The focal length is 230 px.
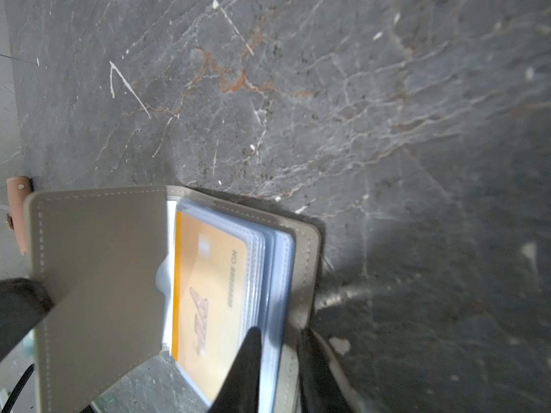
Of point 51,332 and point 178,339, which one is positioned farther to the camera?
point 178,339

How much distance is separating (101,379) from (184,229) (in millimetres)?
82

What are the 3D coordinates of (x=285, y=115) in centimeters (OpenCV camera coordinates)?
(0.4, -3.5, 9.5)

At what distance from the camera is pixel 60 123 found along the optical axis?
0.258 meters

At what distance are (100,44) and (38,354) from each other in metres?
0.201

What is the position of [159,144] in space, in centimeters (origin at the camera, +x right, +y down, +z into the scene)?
(-7.4, -3.7, 15.0)

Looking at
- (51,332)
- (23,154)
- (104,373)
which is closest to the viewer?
(51,332)

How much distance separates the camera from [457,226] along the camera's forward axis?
0.065 metres

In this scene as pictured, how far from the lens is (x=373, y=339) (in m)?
0.082

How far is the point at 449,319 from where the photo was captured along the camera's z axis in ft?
0.224

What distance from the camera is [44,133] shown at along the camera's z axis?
0.297m

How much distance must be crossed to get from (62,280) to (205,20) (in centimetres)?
12.9

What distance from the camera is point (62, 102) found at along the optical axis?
0.248 m

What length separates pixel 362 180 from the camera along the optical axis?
8.0 cm

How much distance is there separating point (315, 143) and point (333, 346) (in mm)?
75

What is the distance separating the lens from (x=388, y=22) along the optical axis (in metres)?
0.071

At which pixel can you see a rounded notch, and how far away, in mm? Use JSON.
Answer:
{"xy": [163, 282], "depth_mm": 144}

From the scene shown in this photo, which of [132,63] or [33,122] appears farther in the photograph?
[33,122]

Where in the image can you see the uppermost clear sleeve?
[220,275]
